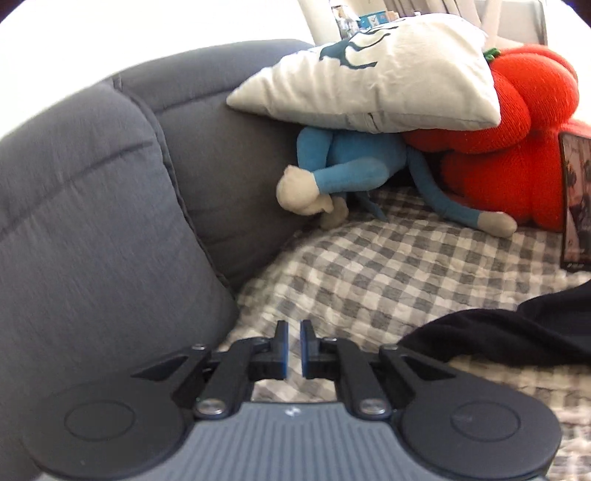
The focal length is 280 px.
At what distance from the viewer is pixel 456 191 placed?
307 millimetres

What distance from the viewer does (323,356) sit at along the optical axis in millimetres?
100

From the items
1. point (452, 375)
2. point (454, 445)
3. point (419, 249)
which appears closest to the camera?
point (454, 445)

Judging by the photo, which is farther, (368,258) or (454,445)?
(368,258)

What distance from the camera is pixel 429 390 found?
0.061m

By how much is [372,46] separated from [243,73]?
0.178 m

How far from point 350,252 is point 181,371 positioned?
0.775ft

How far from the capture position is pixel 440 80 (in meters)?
0.193

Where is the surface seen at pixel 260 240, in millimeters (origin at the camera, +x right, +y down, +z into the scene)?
(-35, -22, 303)

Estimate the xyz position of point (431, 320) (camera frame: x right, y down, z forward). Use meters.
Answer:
(0.124, 0.054, 0.219)

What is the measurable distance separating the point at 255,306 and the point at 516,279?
0.931 feet

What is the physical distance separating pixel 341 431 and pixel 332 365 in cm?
4.4

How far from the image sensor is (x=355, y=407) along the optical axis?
0.061 meters

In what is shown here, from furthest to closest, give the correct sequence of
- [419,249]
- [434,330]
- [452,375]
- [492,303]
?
[419,249], [492,303], [434,330], [452,375]

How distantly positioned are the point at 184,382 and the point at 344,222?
286 millimetres

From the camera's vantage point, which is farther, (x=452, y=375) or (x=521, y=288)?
(x=521, y=288)

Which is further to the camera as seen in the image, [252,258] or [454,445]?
[252,258]

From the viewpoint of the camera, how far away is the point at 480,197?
280mm

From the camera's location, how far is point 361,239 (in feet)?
1.000

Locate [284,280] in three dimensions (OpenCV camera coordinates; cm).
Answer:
(-0.8, 2.0, 27.5)

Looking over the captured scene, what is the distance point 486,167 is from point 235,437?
0.368m

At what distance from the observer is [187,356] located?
8.8 centimetres

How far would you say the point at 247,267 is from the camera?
0.298 m
